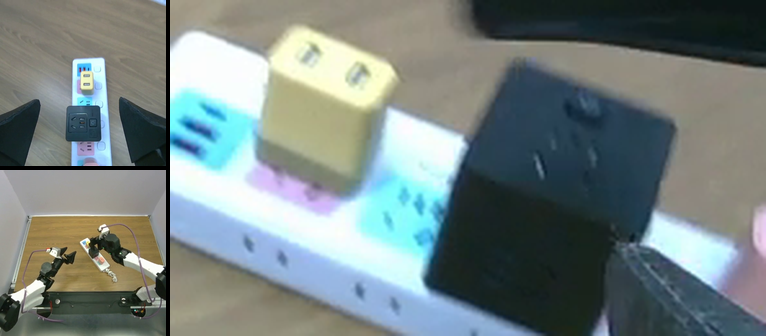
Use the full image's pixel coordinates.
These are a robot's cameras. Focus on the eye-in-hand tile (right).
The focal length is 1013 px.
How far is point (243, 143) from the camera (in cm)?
36.2
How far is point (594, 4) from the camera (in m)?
0.217
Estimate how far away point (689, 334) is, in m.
0.110
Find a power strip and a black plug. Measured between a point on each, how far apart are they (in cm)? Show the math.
Power strip: pixel (210, 179), depth ≈ 34.7 cm
Black plug: pixel (555, 197), depth ≈ 29.1 cm
Gap in the image plane ≈ 11.1 cm
Depth gap = 34.7 - 29.1 = 5.6 cm
Total distance = √(gap in the image plane² + depth gap²) = √(11.1² + 5.6²) = 12.4 cm
